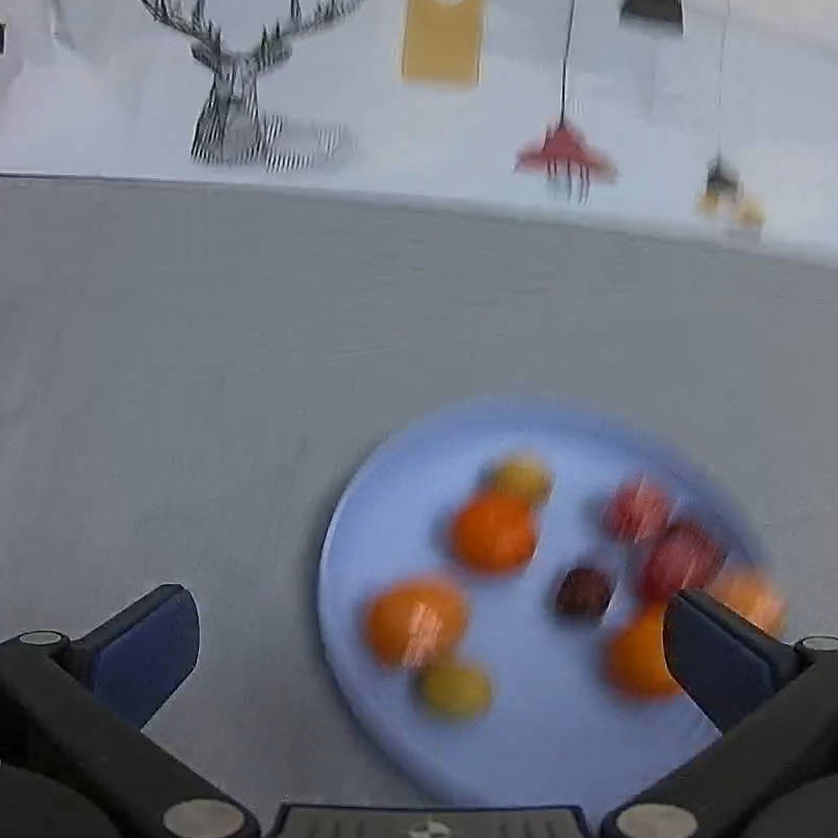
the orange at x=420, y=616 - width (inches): 1.7
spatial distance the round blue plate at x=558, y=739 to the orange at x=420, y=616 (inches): 3.0
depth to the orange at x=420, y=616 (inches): 11.3
